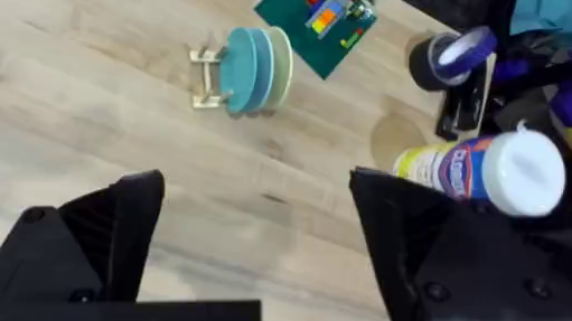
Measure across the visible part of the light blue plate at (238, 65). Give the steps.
Physical size ≈ 10.8 cm
Edge pixels: (238, 28), (238, 112)
Size in pixels = 112 − 28 = 84 px
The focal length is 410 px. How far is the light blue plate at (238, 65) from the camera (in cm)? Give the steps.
Depth = focal length × physical size ÷ size in pixels = 410 × 10.8 ÷ 84 = 52.7 cm
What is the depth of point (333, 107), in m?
0.668
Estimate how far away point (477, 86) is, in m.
0.721
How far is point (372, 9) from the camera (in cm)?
71.2
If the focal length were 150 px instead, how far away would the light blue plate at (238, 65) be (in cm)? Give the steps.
Depth = focal length × physical size ÷ size in pixels = 150 × 10.8 ÷ 84 = 19.3 cm
